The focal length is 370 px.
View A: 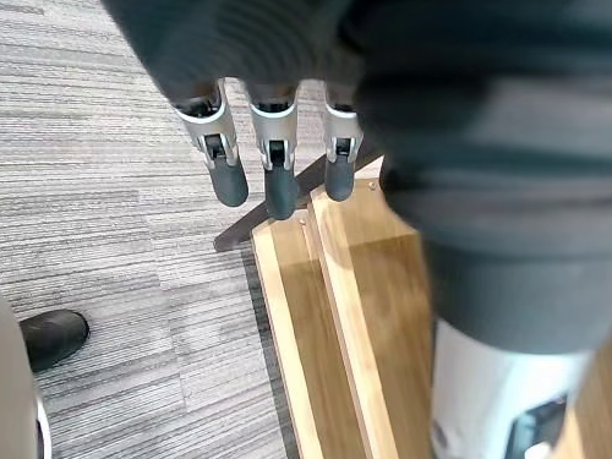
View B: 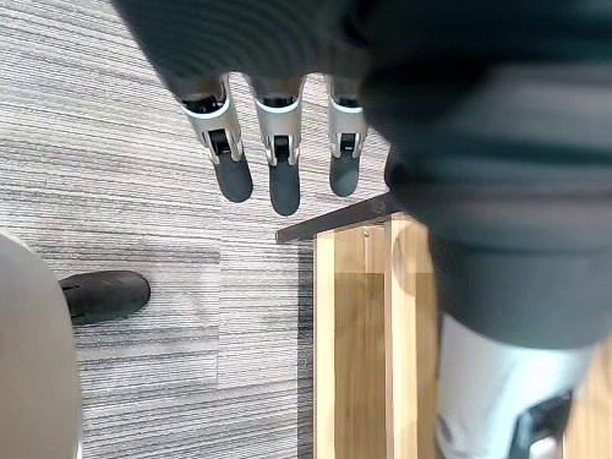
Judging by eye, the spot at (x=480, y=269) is 0.061m from the camera.
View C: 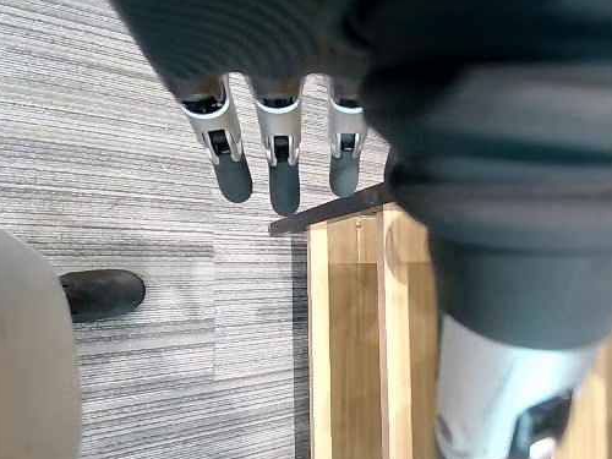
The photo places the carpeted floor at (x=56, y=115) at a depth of 0.510m.
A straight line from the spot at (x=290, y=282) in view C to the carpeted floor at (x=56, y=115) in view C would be 0.421m long.
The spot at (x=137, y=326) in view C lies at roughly 0.525m from the camera.
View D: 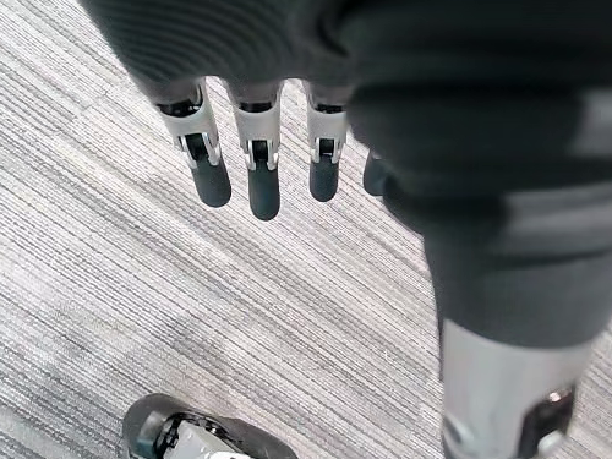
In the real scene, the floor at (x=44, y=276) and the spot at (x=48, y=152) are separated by 0.146m, point to point.
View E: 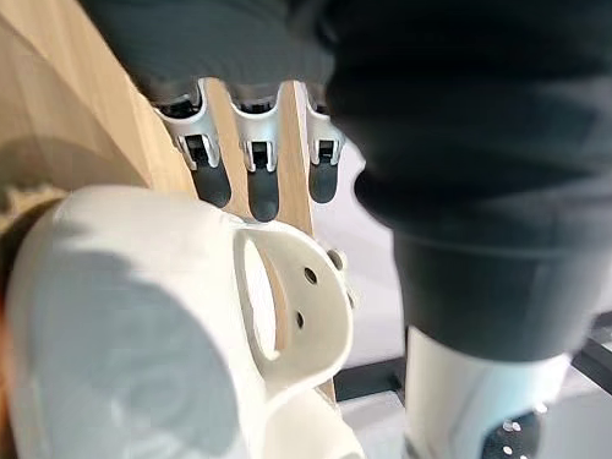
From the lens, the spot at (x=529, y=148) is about 0.046m away.
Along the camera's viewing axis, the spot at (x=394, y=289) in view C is 0.405m out.
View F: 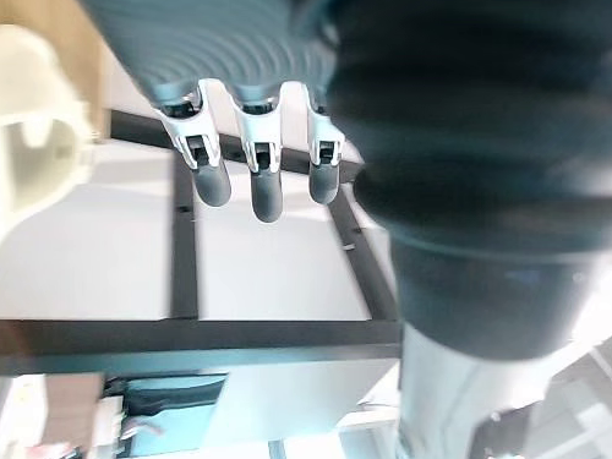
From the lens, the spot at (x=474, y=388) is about 0.061m away.
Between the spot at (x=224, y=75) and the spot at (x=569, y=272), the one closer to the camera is the spot at (x=569, y=272).
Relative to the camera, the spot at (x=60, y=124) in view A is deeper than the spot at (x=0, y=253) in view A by 0.077m.
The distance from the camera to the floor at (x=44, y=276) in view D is 0.384m.
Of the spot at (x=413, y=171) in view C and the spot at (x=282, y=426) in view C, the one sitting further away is the spot at (x=282, y=426) in view C.
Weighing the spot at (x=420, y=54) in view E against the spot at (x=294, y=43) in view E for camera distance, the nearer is the spot at (x=420, y=54) in view E.
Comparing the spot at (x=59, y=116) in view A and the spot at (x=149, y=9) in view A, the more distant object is the spot at (x=59, y=116) in view A.
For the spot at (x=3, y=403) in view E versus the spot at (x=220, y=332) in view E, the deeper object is the spot at (x=220, y=332) in view E.
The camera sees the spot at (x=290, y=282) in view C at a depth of 0.656m.
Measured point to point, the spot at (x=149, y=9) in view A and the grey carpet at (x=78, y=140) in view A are 0.587m apart.
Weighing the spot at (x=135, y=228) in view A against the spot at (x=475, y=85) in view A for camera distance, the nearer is the spot at (x=475, y=85) in view A.
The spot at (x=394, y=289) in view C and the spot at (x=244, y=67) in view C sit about 0.347m from each other.
